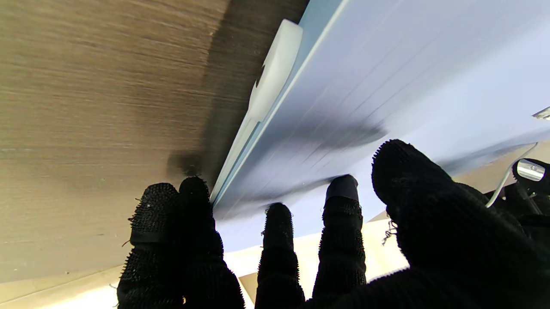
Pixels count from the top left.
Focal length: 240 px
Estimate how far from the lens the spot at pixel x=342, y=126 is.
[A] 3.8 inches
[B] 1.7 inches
A
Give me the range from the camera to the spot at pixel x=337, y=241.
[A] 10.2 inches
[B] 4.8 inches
B
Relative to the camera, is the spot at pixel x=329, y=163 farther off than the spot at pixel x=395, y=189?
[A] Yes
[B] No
A
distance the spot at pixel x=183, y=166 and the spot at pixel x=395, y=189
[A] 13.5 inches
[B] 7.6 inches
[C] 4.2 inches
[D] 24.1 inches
C
